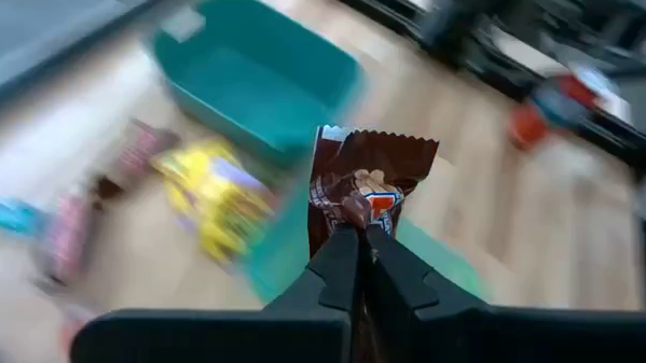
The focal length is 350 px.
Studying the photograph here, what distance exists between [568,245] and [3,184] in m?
0.612

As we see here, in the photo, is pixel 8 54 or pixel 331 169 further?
pixel 8 54

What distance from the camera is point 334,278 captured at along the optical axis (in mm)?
70

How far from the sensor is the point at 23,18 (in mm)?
406

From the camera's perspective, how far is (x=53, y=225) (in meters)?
0.299

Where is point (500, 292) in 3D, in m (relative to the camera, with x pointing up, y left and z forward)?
(-0.122, -0.196, 0.378)

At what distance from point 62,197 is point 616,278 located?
624 mm

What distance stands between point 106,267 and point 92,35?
10.73 inches

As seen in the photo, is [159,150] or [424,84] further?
[424,84]

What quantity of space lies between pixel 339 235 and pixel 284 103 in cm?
35.8

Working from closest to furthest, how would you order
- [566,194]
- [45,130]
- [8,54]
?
[45,130] < [8,54] < [566,194]

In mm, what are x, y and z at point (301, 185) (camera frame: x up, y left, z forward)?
(-5, 23, 381)

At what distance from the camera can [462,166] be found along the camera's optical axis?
0.459 metres

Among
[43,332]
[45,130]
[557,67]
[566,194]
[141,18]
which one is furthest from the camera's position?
[557,67]

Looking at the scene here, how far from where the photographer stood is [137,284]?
0.293 metres

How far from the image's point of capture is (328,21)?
54.3 centimetres

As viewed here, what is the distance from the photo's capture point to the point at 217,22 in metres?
0.412

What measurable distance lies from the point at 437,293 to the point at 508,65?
0.617 meters

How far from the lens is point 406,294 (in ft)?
0.210

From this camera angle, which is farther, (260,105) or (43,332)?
(260,105)

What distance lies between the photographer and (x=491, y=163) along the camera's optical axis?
476 millimetres

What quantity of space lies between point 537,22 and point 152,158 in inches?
17.02

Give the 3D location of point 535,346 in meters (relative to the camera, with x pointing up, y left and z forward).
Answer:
(-0.017, -0.022, 0.035)
